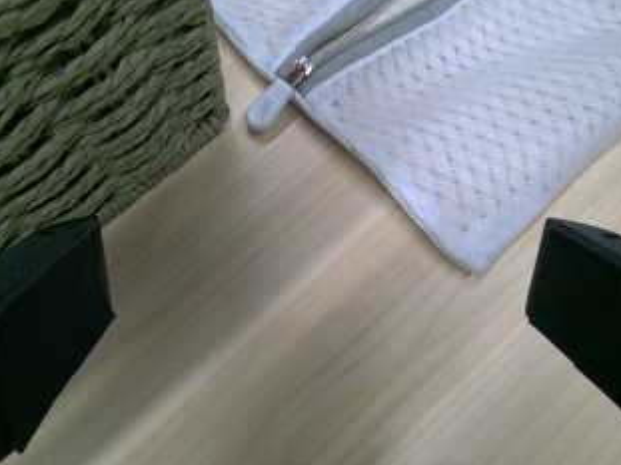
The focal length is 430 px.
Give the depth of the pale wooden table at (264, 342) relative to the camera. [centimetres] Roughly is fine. 14 cm.
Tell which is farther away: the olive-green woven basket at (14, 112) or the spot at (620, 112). The spot at (620, 112).
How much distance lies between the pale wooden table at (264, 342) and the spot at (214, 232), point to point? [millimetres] 41 mm.
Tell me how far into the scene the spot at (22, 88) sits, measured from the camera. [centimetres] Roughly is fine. 8 cm.
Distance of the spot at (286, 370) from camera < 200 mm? Yep.
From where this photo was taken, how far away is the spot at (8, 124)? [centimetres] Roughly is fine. 9 cm.
